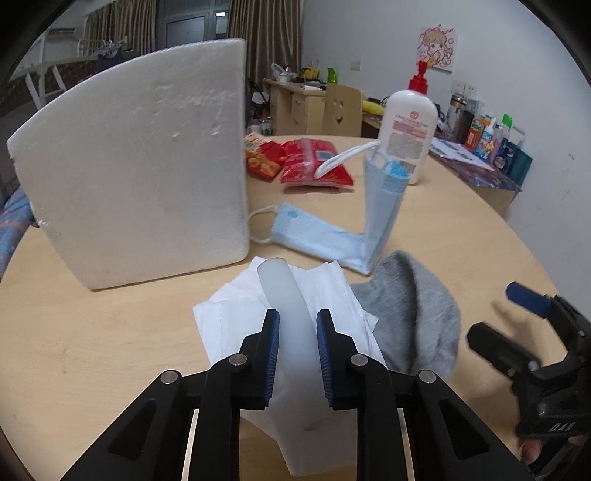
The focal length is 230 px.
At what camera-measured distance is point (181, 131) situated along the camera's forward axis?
0.093 metres

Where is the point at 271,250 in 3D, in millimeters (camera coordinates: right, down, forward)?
(-22, -6, 197)

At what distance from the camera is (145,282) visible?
161 millimetres

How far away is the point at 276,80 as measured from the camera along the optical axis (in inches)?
79.60

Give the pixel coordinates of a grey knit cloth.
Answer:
(410,314)

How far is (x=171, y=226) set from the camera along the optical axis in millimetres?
133

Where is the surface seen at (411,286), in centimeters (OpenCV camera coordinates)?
(7.4, 1.9, 13.4)

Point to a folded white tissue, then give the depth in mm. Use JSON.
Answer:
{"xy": [236, 322], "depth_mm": 133}

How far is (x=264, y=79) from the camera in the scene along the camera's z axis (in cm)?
238.0

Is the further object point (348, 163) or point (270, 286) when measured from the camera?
point (348, 163)

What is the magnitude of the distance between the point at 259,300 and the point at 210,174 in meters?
0.082

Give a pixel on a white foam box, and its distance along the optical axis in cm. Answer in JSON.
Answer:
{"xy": [140, 166], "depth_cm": 9.7}

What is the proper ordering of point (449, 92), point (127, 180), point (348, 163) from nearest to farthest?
1. point (127, 180)
2. point (348, 163)
3. point (449, 92)

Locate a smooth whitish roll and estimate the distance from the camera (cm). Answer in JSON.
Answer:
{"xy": [280, 292], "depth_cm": 13.3}

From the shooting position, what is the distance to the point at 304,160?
0.251 metres

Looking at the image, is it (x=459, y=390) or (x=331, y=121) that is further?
(x=331, y=121)

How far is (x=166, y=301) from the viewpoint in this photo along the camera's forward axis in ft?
0.500

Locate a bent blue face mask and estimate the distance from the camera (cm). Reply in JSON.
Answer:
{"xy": [380, 207], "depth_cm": 14.1}

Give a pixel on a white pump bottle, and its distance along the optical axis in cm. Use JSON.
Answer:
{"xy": [406, 125], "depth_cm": 24.7}

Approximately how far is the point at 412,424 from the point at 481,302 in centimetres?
19.2

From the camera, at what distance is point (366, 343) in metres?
0.115

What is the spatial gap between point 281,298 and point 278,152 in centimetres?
24.9
